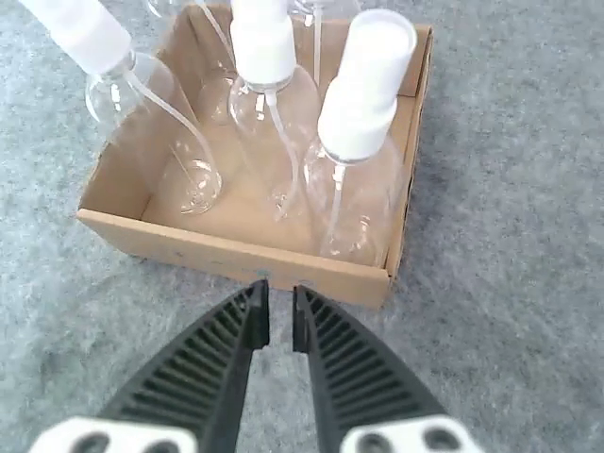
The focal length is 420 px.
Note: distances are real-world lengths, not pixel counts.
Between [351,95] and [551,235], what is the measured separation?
0.173 m

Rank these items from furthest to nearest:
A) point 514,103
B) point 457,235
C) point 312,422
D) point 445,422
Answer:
point 514,103, point 457,235, point 312,422, point 445,422

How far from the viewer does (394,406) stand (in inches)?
3.40

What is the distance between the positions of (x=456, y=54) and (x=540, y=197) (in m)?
0.120

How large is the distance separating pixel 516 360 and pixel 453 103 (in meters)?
0.164

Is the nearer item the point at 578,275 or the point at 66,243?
the point at 578,275

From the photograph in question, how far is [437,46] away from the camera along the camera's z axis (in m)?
0.304

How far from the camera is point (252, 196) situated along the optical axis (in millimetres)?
263

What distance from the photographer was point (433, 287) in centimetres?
23.0

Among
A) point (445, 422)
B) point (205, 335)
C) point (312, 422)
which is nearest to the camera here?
point (445, 422)

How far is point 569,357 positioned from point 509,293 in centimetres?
4.0

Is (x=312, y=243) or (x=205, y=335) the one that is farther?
(x=312, y=243)

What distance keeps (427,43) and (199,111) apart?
15.5 centimetres

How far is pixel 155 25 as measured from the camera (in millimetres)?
366

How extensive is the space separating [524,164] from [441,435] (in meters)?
0.224

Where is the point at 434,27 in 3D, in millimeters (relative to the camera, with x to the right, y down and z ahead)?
(90, -146, 312)

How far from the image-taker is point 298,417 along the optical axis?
8.15 inches

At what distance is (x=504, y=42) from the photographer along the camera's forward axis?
11.81 inches

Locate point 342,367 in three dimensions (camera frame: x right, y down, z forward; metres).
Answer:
(0.007, 0.032, 0.098)

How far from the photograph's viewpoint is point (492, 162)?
26.0cm

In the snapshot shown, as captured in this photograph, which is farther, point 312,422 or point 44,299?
point 44,299

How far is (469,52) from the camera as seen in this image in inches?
11.77

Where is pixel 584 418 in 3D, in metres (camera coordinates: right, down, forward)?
(0.128, 0.090, 0.199)
